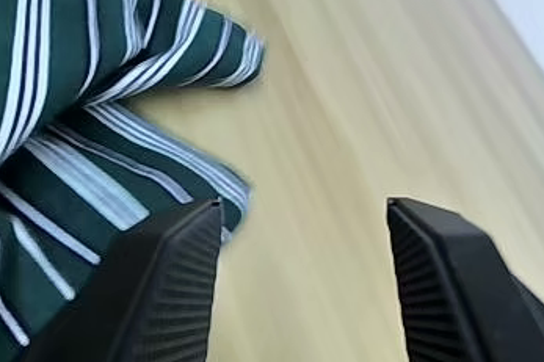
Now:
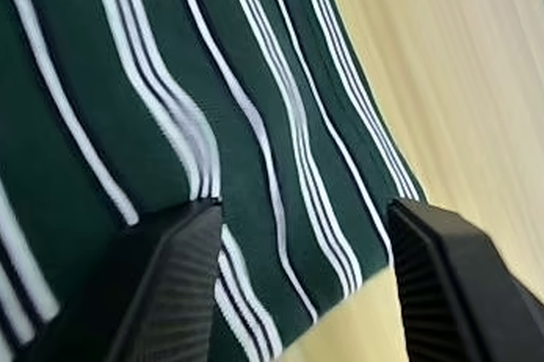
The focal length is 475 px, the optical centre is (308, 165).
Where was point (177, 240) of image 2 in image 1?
on the gripper
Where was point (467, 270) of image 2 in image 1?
on the gripper
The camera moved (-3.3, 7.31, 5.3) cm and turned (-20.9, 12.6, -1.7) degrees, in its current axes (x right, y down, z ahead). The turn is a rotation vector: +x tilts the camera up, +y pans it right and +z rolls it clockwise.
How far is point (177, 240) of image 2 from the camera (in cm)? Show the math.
Match in image 1: it moves with the camera, so can't triangulate
Depth ~ 7.9 cm
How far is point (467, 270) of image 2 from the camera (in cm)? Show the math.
Match in image 1: it moves with the camera, so can't triangulate
Depth ~ 6.8 cm
